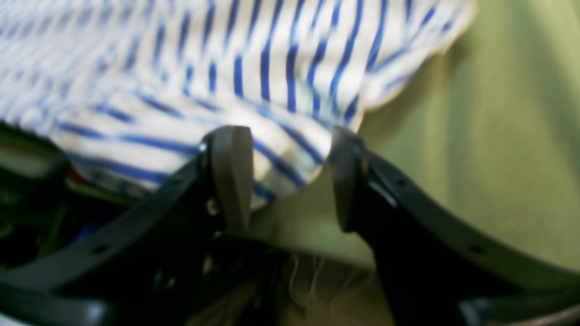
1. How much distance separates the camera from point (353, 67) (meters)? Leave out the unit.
0.185
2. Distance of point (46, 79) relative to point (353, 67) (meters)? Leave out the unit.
0.271
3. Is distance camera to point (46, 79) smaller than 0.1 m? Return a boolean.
False
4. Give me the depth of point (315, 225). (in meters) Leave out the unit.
0.162
